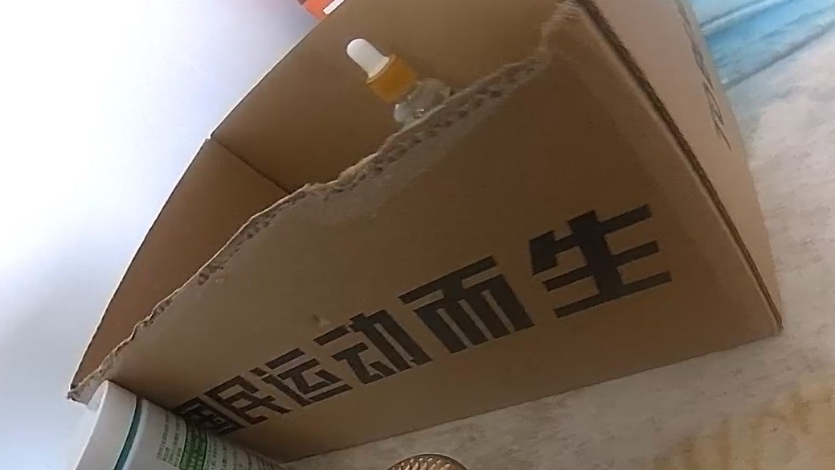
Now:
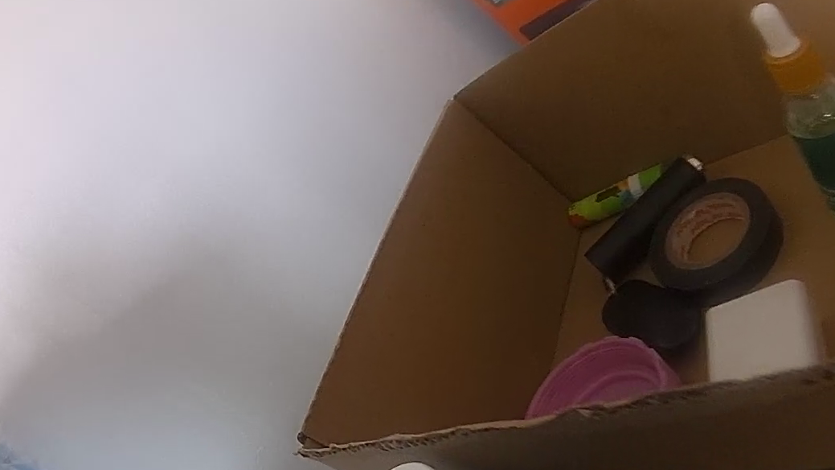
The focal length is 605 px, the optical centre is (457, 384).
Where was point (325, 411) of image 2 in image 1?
[88, 368]
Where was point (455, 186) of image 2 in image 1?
[200, 205]
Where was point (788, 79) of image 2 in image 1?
[385, 89]
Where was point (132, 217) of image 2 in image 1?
[13, 250]
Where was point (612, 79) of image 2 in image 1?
[313, 107]
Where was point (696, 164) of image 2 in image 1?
hidden
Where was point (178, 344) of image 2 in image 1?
[55, 363]
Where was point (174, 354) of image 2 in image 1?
[52, 372]
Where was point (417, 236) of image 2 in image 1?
[164, 244]
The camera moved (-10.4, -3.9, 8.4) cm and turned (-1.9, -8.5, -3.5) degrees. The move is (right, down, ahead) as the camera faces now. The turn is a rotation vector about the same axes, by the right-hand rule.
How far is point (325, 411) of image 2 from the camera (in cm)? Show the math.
In image 1: (88, 368)
Lens distortion: too large to triangulate
Depth by eye ≈ 22.4 cm
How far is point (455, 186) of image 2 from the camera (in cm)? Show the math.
In image 1: (200, 205)
Lens distortion: too large to triangulate
Depth by eye ≈ 28.7 cm
